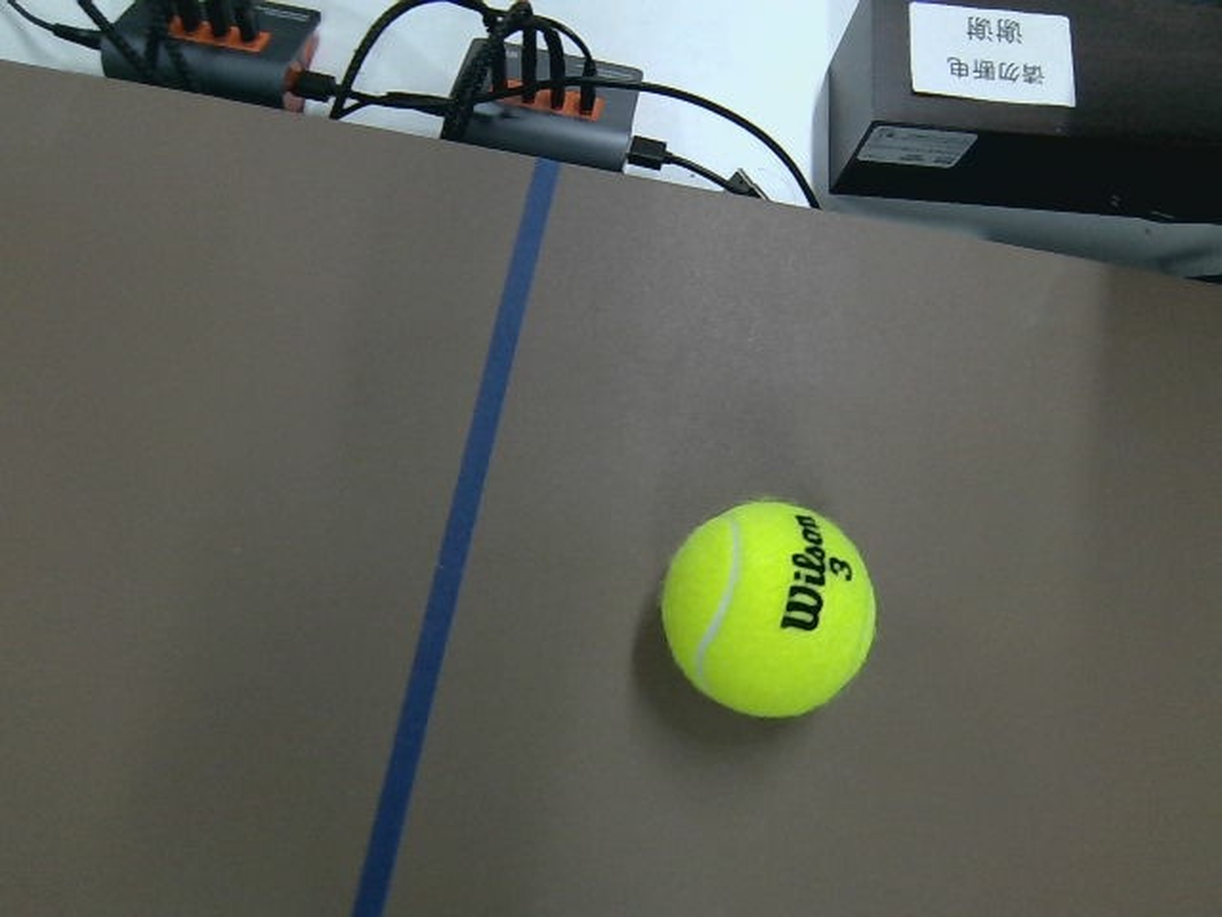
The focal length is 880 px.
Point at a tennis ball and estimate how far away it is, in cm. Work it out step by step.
Location: (766, 593)
Endpoints: (768, 503), (768, 715)
Size in pixels = 715 − 503 = 212 px
Physical size ≈ 6.6 cm
Depth = focal length × physical size ÷ size in pixels = 880 × 6.6 ÷ 212 = 27.4 cm
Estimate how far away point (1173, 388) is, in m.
0.352
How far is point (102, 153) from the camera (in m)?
0.347
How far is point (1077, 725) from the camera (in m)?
0.323
